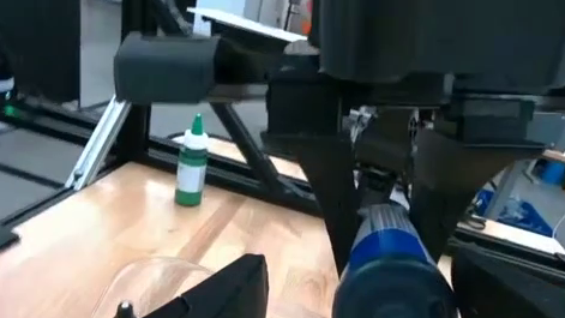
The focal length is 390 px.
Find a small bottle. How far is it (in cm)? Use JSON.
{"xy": [192, 159], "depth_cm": 48.3}
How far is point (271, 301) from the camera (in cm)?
38.2
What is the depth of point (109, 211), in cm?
44.9
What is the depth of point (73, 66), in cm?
278.8
